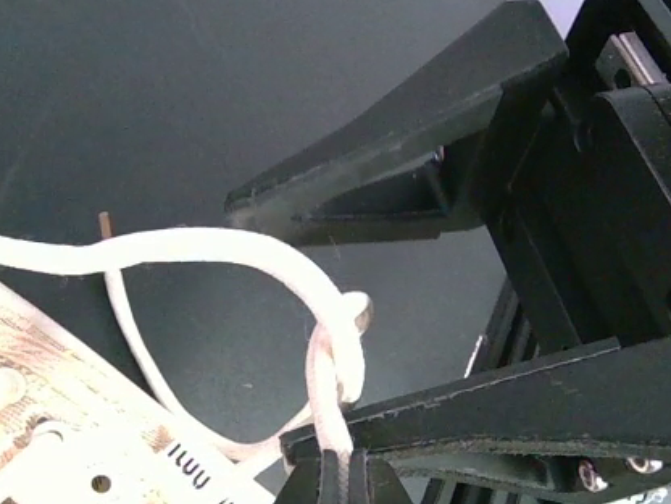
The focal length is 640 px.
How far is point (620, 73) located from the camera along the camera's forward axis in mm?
139

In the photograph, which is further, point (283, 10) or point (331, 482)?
point (283, 10)

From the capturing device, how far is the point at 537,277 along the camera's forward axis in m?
0.161

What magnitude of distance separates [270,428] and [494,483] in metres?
0.125

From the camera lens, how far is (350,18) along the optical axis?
1.214 ft

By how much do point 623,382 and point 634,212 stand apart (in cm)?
3.8

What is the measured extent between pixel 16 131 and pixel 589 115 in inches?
7.04

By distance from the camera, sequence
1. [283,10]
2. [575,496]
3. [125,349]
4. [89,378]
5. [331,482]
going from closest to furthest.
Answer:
[331,482], [575,496], [89,378], [125,349], [283,10]

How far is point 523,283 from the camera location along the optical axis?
0.556ft

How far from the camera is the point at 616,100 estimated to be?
0.123m

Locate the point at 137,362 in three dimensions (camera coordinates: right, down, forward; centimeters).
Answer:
(-6.7, 3.7, 21.4)

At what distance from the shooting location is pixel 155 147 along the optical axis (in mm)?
248

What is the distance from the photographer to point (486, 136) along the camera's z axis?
143mm

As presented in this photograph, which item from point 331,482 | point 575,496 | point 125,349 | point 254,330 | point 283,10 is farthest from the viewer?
point 283,10

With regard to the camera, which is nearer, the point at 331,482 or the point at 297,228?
the point at 331,482

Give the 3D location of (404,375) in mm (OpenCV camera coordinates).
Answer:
(33, 59, 303)

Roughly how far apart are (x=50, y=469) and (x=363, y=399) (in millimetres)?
161

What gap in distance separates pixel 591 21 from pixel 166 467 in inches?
5.69

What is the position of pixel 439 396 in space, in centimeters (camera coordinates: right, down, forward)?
(1.8, 2.4, 10.7)

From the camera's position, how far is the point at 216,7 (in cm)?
29.7

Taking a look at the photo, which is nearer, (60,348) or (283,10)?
(60,348)

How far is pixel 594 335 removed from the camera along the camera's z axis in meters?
0.147
